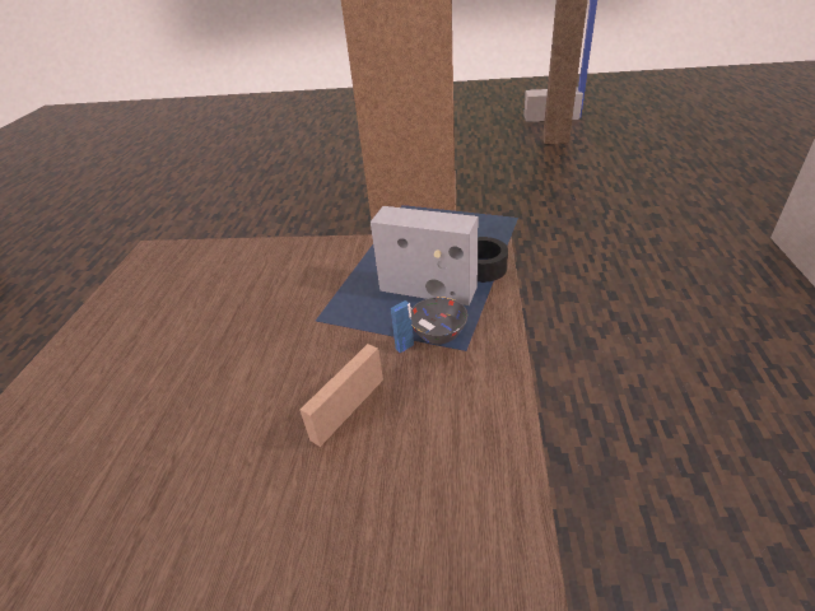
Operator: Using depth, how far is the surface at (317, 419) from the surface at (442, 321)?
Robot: Approx. 33.2cm
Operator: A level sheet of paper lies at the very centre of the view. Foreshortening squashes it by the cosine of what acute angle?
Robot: Approx. 51°
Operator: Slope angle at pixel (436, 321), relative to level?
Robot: Approx. 0°
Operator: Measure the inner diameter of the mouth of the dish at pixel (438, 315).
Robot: Approx. 10.8cm
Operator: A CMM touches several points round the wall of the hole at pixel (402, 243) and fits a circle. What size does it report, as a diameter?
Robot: Approx. 2.3cm
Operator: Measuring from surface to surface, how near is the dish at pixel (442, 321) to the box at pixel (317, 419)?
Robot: Approx. 10.3cm
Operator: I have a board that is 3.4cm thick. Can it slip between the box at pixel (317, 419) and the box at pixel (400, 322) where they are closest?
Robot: Yes
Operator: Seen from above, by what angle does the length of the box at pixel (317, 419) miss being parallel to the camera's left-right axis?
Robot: Approx. 55°
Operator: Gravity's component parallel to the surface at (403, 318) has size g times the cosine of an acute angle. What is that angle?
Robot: Approx. 1°
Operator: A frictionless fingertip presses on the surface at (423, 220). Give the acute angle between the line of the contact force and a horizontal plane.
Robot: Approx. 90°
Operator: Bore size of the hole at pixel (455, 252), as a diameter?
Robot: Approx. 2.9cm
